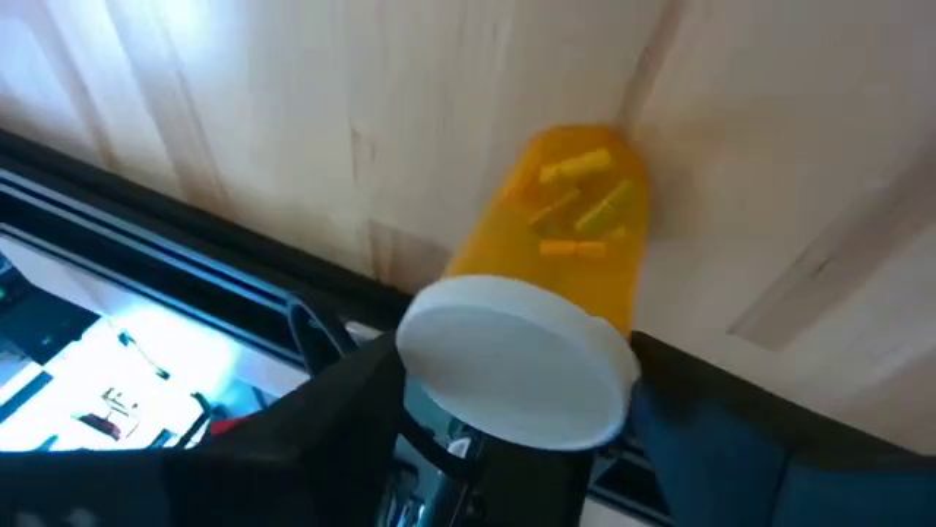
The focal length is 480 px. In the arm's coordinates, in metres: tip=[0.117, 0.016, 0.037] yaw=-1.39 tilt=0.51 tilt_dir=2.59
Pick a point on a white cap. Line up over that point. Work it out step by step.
White cap: pixel (515, 363)
Going straight down, the gripper lands at: (568, 216)
Offset right in the picture: about 0.004 m
Offset up in the picture: about 0.017 m (measured in the arm's xy plane; from this camera angle, the point appears below the landing spot)
Picture right, in the arm's axes = (cos(yaw), sin(yaw)) = (cos(-1.39), sin(-1.39)) = (0.180, -0.984)
Picture up, in the arm's axes = (-sin(yaw), cos(yaw)) = (0.984, 0.180)
Move = offset right * picture right + offset up * picture up = 0.004 * (0.180, -0.984) + 0.017 * (0.984, 0.180) = (0.017, -0.001) m
New position = tip + move = (0.117, 0.016) + (0.017, -0.001) = (0.134, 0.015) m
Length of the move = sqrt(0.017^2 + (-0.001)^2) = 0.017 m
Lined up before the move (within 0.02 m)? 0.017 < 0.02, so yes
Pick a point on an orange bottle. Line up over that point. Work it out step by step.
Orange bottle: pixel (563, 233)
Going straight down, the gripper lands at: (568, 216)
Offset right in the picture: about 0.006 m
Offset up in the picture: about 0.027 m (measured in the arm's xy plane; from this camera angle, the point appears below the landing spot)
Picture right, in the arm's axes = (cos(yaw), sin(yaw)) = (cos(-1.39), sin(-1.39)) = (0.180, -0.984)
Picture up, in the arm's axes = (-sin(yaw), cos(yaw)) = (0.984, 0.180)
Move = offset right * picture right + offset up * picture up = 0.006 * (0.180, -0.984) + 0.027 * (0.984, 0.180) = (0.028, -0.001) m
New position = tip + move = (0.117, 0.016) + (0.028, -0.001) = (0.145, 0.015) m
Length of the move = sqrt(0.028^2 + (-0.001)^2) = 0.028 m
Lined up before the move (within 0.02 m)? 0.028 >= 0.02, so no
